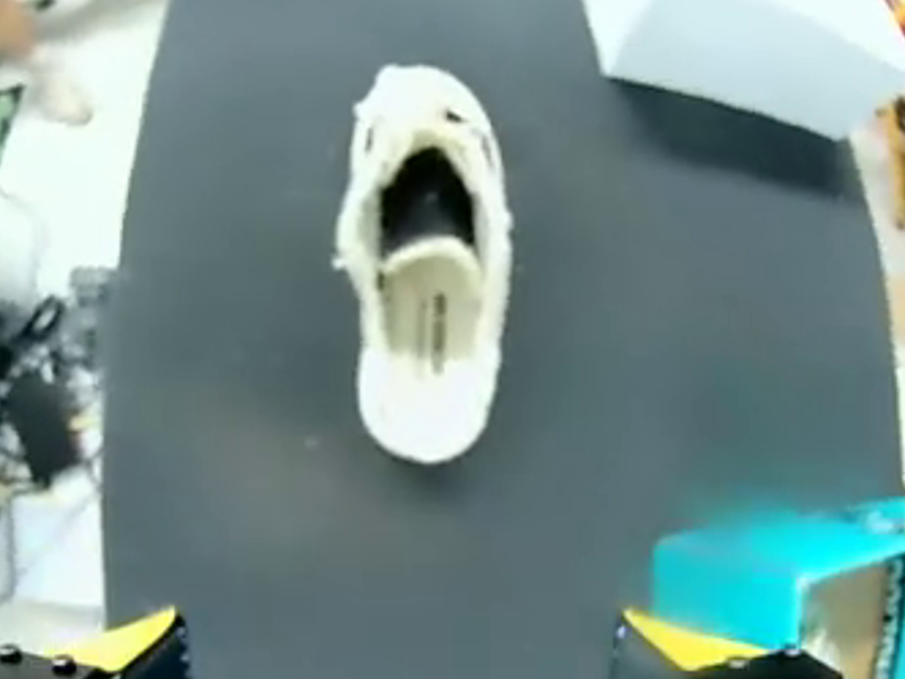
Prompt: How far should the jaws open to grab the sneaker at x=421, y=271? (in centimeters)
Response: Approximately 9.3 centimeters.

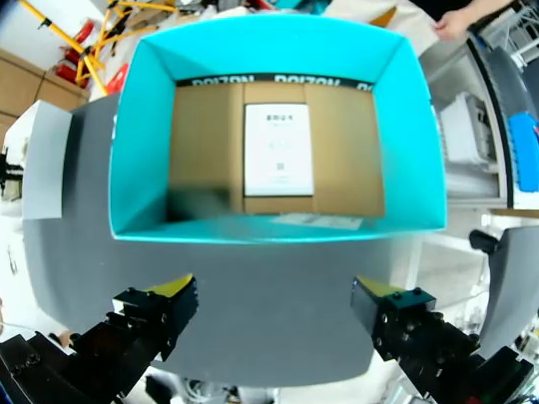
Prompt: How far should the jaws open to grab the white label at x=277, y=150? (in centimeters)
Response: Approximately 11.1 centimeters.

